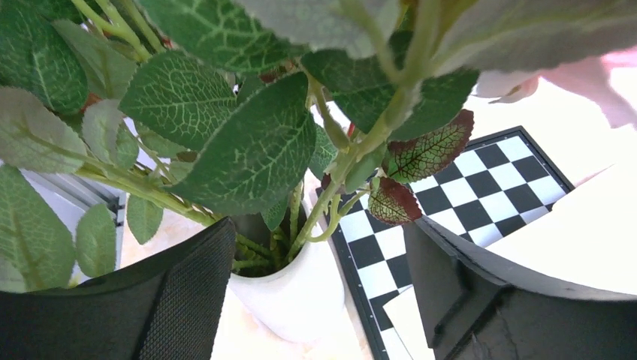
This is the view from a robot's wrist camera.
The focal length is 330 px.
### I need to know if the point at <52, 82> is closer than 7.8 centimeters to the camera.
no

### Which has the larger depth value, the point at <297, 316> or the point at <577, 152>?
the point at <577, 152>

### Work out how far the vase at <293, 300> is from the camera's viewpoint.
22.8 centimeters

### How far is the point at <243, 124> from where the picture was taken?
7.9 centimeters

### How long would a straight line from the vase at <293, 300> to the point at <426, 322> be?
12.8 centimeters

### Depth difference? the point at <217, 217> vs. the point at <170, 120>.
8.7 centimeters

